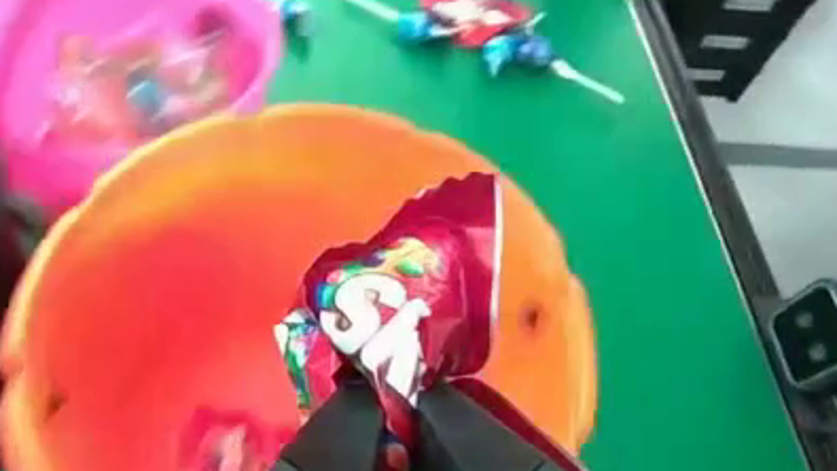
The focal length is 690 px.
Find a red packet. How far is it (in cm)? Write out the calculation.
Pixel: (484, 15)
Edges: (421, 6), (512, 29)
Apparent size = √((512 − 421)² + (29 − 6)²) = 94 px
Physical size ≈ 6.7 cm
Distance from the camera = focal length × physical size ÷ apparent size = 690 × 6.7 ÷ 94 = 49.2 cm
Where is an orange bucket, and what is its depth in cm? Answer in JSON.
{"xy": [157, 285], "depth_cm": 27.1}
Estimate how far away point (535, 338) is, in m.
0.24
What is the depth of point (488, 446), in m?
0.08
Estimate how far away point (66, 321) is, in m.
0.22
